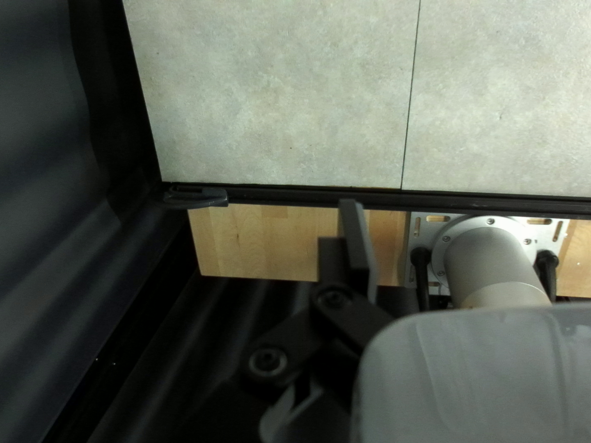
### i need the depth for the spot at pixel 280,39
about 45.8 centimetres

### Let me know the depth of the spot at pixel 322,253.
about 13.0 centimetres

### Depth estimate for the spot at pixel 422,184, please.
about 52.3 centimetres

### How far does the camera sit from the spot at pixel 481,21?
about 42.5 centimetres

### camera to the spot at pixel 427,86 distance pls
about 46.4 centimetres

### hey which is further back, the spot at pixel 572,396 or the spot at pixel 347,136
the spot at pixel 347,136

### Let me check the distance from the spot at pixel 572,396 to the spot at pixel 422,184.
about 47.6 centimetres

